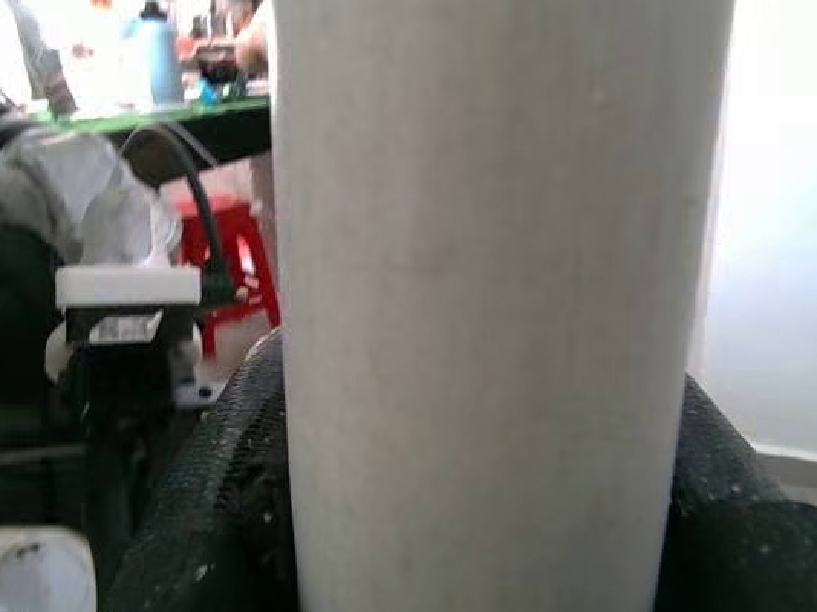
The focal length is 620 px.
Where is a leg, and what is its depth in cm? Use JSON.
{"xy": [504, 251], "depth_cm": 4.9}
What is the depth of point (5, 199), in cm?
29.4
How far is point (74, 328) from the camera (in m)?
0.195
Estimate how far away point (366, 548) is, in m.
0.054
